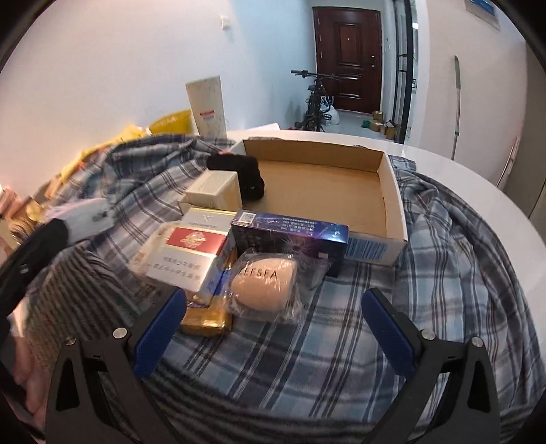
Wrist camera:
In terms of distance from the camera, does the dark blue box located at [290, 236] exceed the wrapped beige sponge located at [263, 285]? Yes
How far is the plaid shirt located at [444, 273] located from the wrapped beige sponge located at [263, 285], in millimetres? Estimated: 181 millimetres.
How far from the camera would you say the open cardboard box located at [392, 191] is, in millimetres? I'd say 215 millimetres.
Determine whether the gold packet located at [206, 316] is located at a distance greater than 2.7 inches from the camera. Yes
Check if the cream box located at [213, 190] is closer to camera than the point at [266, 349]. No
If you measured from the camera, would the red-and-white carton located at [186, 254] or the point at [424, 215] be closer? The red-and-white carton located at [186, 254] is closer to the camera.
